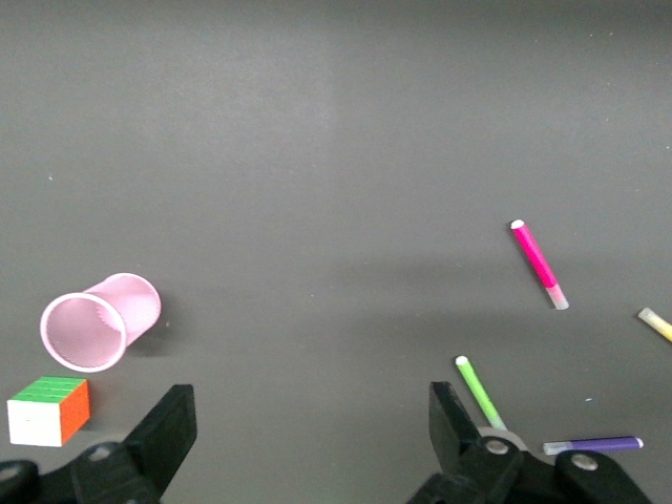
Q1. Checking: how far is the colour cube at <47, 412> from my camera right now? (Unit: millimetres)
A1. 486 mm

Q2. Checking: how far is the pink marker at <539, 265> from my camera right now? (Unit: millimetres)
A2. 503 mm

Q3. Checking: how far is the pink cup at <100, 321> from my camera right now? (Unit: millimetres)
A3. 501 mm

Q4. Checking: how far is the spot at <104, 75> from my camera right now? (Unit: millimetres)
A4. 463 mm

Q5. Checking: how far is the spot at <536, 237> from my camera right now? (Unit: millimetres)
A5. 505 mm

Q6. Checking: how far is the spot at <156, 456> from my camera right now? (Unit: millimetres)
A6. 121 mm

